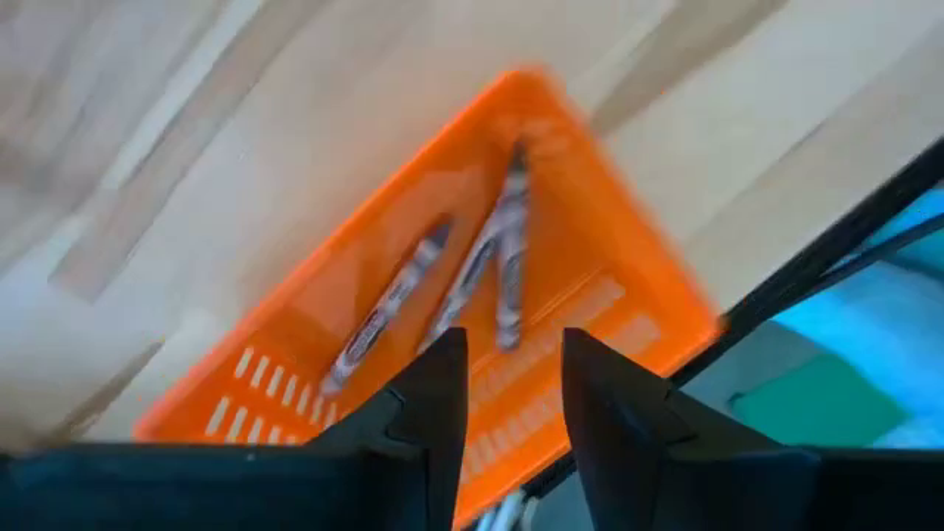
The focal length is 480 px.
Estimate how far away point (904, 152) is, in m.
0.217
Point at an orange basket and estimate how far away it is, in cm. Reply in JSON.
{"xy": [608, 285], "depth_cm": 20.1}
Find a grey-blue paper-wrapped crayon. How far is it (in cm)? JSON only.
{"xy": [428, 251], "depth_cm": 18.8}
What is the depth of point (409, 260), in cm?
19.2
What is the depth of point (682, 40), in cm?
17.5
